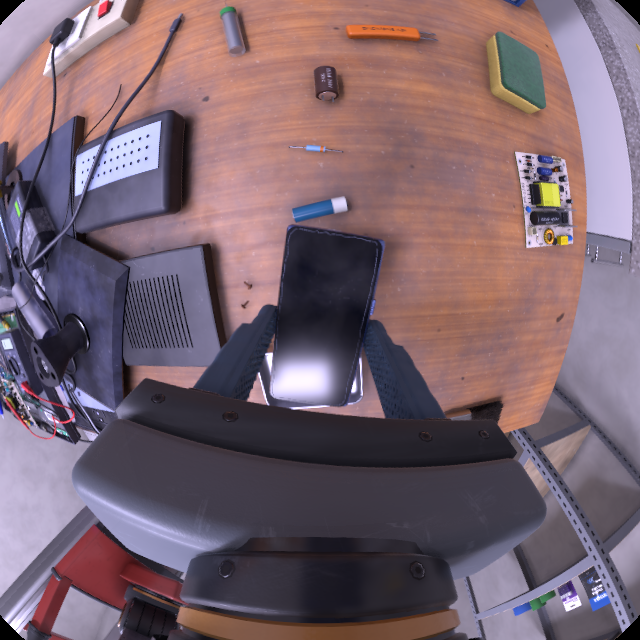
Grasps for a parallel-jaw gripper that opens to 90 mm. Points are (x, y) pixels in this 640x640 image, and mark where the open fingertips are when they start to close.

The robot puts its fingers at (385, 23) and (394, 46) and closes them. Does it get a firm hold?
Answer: Yes

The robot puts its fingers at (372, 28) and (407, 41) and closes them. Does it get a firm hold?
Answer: No

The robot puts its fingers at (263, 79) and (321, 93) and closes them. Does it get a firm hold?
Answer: No

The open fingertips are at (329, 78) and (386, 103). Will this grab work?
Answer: No

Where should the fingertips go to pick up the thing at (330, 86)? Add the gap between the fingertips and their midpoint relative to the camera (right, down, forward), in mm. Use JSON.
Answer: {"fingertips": [[302, 89], [348, 88]], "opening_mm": 44, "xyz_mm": [6, -219, 180]}

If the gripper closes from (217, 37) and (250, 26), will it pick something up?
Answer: Yes

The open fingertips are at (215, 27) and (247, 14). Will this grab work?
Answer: Yes

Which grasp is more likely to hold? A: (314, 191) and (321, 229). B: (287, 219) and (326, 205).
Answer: A

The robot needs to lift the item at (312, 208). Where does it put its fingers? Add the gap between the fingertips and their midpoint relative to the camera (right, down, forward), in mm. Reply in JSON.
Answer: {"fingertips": [[315, 190], [325, 228]], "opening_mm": 37, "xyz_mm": [0, -102, 226]}

